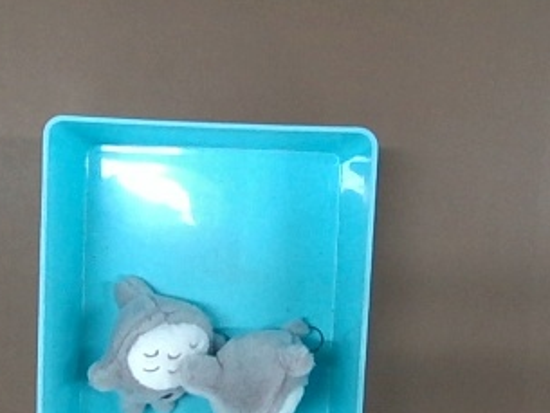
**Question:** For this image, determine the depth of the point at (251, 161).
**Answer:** 611 mm

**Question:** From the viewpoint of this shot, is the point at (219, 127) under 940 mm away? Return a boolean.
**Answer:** True

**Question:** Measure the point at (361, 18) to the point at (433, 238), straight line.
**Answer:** 200 mm

